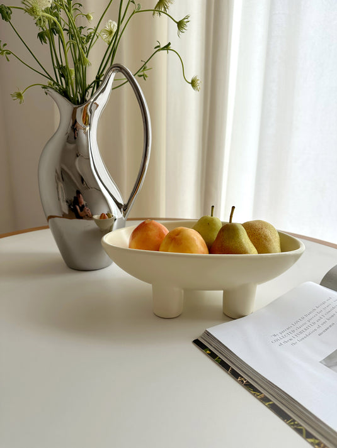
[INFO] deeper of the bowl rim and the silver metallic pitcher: silver metallic pitcher
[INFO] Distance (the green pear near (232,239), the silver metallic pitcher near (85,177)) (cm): 29.0
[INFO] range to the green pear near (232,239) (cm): 72.4
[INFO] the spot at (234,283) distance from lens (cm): 71.2
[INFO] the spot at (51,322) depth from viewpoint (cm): 73.4
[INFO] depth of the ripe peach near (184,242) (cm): 71.7
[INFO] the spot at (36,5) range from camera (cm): 74.3
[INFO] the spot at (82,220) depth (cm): 86.9
